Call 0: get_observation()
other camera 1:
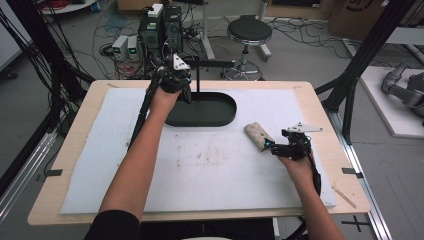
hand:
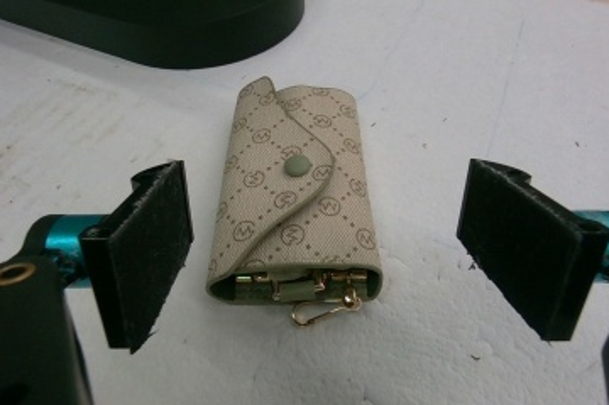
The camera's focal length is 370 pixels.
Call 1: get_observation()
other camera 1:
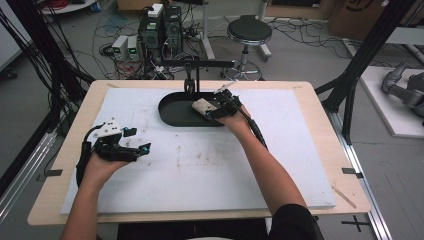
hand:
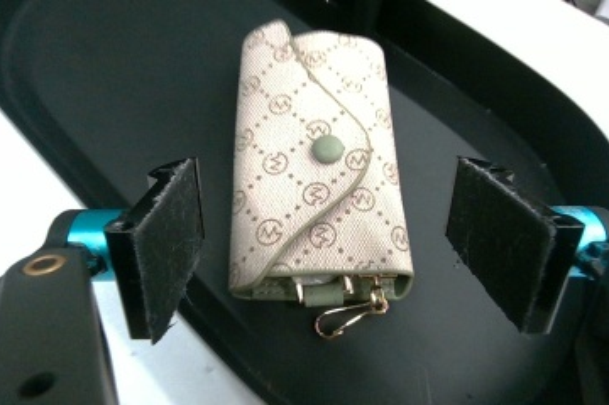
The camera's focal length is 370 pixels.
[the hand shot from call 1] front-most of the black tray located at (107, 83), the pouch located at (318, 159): The pouch
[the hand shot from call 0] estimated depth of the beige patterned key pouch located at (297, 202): 13.0 centimetres
